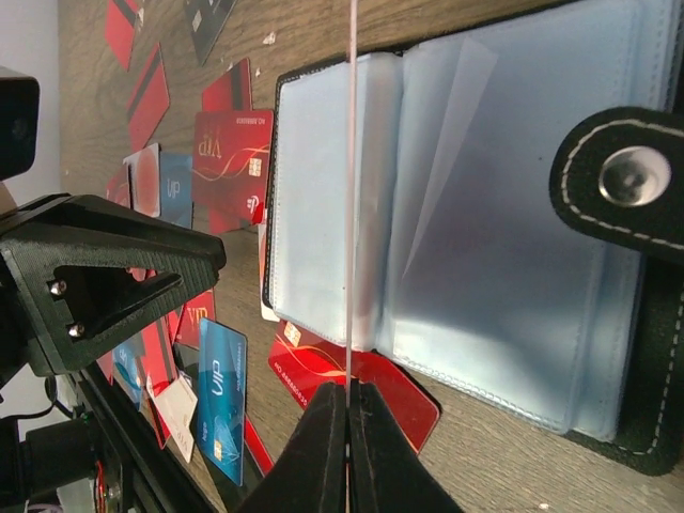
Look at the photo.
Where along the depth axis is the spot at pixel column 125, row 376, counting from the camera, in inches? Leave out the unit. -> 15.4
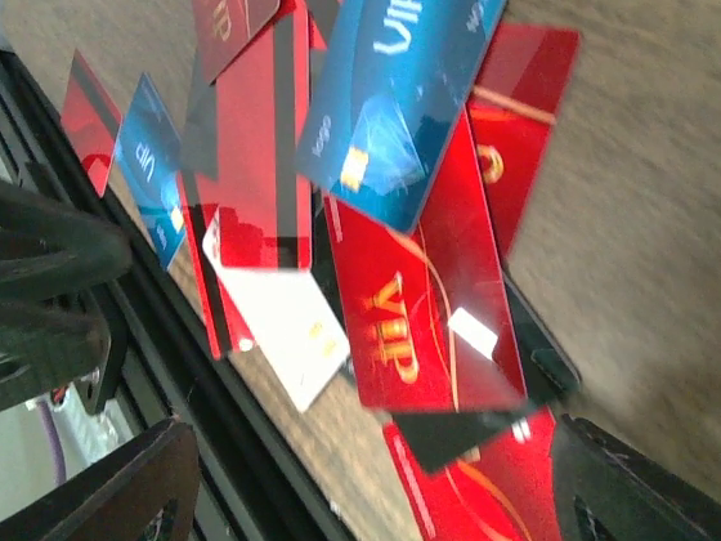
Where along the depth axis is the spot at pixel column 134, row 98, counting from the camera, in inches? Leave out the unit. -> 10.0
